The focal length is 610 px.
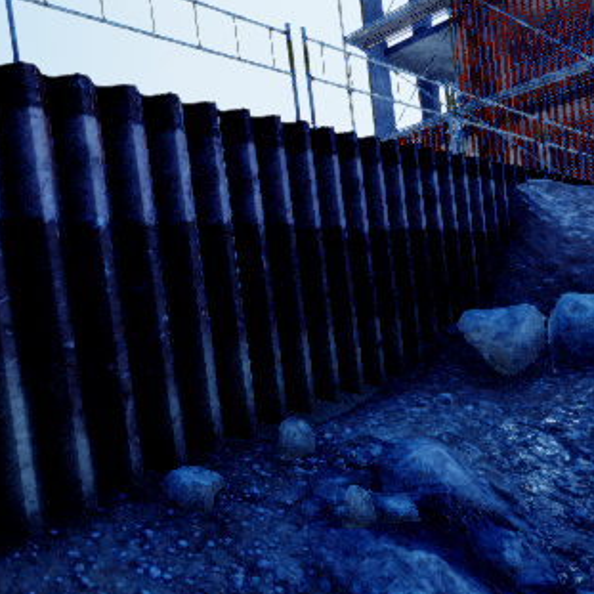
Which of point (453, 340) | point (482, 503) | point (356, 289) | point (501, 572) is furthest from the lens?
point (453, 340)

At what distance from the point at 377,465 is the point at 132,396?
7.54 ft

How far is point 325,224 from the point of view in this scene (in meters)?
7.81

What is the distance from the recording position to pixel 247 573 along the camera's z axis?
14.0 feet

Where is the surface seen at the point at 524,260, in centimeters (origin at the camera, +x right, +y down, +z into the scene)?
(365, -52, 1094)

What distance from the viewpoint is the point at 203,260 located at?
618 centimetres

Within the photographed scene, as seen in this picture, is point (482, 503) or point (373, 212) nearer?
point (482, 503)

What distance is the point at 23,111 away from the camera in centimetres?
475

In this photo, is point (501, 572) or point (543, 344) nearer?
point (501, 572)

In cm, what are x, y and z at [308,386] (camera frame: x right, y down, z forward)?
(9, 105, 699)

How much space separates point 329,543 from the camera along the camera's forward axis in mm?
4636

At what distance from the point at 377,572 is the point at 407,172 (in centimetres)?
635

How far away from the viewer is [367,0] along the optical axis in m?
26.1

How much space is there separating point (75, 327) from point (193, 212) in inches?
68.8

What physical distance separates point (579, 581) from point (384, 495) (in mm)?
1484

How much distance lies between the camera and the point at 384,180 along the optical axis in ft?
29.5

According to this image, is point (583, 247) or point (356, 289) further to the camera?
point (583, 247)

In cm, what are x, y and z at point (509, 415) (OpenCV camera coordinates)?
(227, 134, 706)

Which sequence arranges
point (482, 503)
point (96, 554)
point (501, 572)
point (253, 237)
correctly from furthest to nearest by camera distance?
point (253, 237)
point (482, 503)
point (501, 572)
point (96, 554)

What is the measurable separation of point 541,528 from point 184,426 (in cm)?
319

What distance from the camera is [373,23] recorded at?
26009mm

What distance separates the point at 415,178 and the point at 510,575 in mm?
6026

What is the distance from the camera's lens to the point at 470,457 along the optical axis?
597 centimetres
